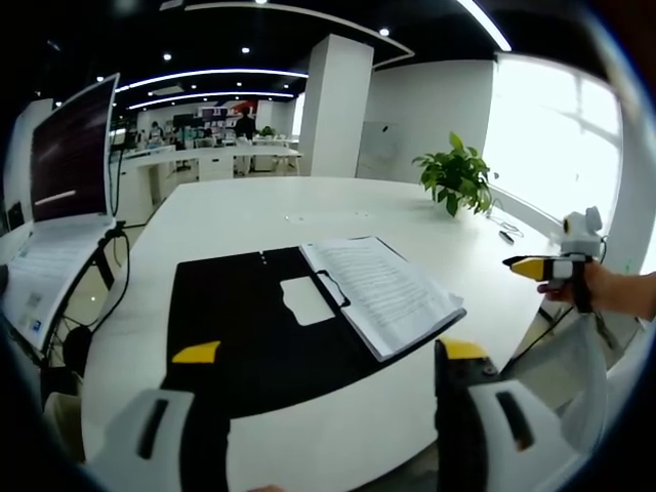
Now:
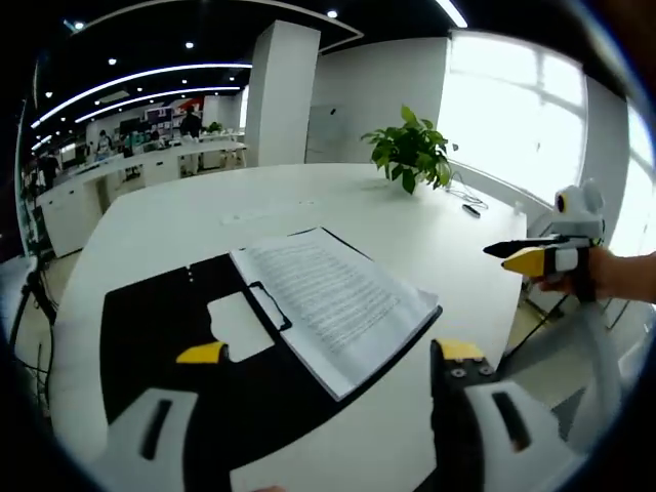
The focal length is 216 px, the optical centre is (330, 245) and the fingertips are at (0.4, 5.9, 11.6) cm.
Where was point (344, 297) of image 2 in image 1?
[392, 290]
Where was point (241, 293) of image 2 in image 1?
[309, 277]
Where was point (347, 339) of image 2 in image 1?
[392, 319]
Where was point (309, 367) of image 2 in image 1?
[361, 334]
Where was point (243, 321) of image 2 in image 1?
[310, 297]
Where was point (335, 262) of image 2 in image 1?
[386, 264]
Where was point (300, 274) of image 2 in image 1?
[358, 269]
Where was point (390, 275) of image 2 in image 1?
[428, 279]
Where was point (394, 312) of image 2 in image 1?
[428, 306]
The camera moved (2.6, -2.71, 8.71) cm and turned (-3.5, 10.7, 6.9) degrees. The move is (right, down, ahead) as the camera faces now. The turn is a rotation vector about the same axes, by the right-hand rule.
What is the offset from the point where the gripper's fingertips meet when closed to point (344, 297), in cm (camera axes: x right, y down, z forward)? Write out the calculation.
Same point in image 1: (392, 290)
Lens distortion: small
Without the rotation = (392, 290) rotated by (3.5, -10.7, -6.9) degrees = (354, 270)
Shift in y = 270 - 297 = -27 px
Pixels from centre = 270 - 245 = 25 px
Depth = (focal length * move down - pixels from centre * move ahead) / shift = (216 * (-2.71) - 25 * 8.71) / (-27) = (-585.36 - 217.75) / (-27) = -803.11 / (-27) = 29.7 cm
Right of the camera ~ 2.1 cm
Down from the camera ~ 7.3 cm
Offset = (right, down, depth) - fingertips = (2.1, 7.3, 29.7) - (0.4, 5.9, 11.6) = (1.7, 1.4, 18.1) cm
If I closed now, would that point be between the fingertips? no
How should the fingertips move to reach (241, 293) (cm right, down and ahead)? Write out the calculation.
Same point in image 1: (309, 277)
Lens distortion: too large to triangulate
Depth by eye ~ 29.0 cm
Right of the camera ~ -12.9 cm
Down from the camera ~ 7.0 cm
Offset = (right, down, depth) - fingertips = (-12.9, 7.0, 29.0) - (0.4, 5.9, 11.6) = (-13.3, 1.1, 17.4) cm
If I closed now, would that point be between the fingertips? no
